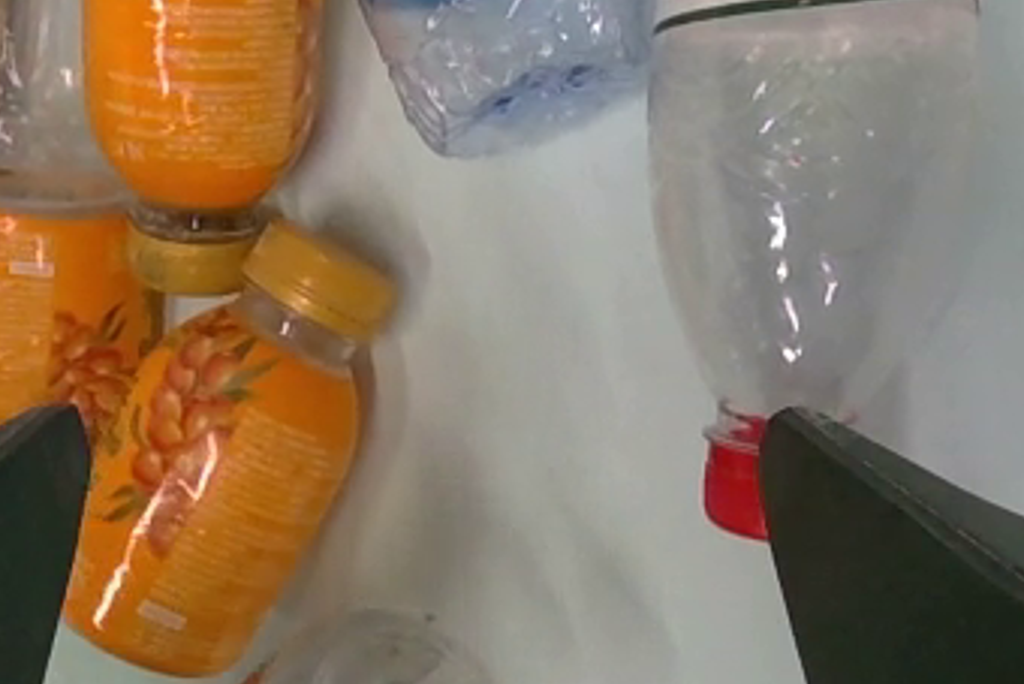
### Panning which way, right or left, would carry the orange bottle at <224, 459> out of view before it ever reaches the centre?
Right

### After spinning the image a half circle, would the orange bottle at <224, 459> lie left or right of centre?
Right

